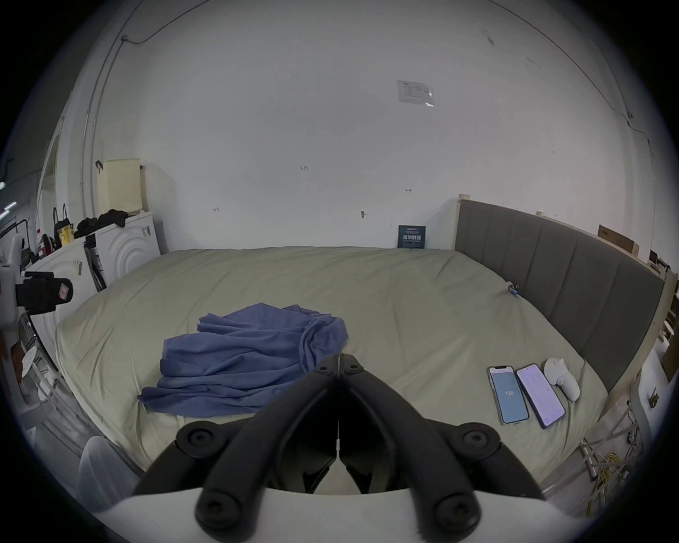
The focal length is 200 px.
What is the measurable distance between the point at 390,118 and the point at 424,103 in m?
0.255

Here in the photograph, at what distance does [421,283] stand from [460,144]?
0.984 metres

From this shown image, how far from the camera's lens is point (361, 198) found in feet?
3.702

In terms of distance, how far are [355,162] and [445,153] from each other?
1.838ft

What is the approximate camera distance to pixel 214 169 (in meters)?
1.067

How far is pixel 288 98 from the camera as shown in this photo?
0.887 m

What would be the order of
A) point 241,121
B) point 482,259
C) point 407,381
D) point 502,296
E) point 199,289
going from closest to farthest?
point 407,381 → point 502,296 → point 199,289 → point 482,259 → point 241,121

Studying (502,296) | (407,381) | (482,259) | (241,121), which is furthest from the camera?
(241,121)

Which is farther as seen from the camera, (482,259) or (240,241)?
(240,241)

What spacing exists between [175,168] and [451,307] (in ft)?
6.164

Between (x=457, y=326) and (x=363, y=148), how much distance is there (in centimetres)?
103.2

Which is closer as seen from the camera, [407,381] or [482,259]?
[407,381]

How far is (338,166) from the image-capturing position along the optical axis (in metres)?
1.059

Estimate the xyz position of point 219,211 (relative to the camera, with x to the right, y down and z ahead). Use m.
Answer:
(-0.831, -0.414, 1.182)

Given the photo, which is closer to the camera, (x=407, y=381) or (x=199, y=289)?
(x=407, y=381)

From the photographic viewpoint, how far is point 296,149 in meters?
1.024

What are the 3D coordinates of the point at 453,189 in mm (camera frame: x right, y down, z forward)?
(712, -512, 1057)

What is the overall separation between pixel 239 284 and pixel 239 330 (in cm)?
30.5

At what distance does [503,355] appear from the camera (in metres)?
0.345

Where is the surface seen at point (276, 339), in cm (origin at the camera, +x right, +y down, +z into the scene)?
(-13.6, 14.6, 40.3)

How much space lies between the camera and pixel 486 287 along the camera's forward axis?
1.938ft

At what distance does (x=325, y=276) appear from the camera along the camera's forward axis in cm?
76.8

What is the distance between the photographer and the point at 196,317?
50.0 cm
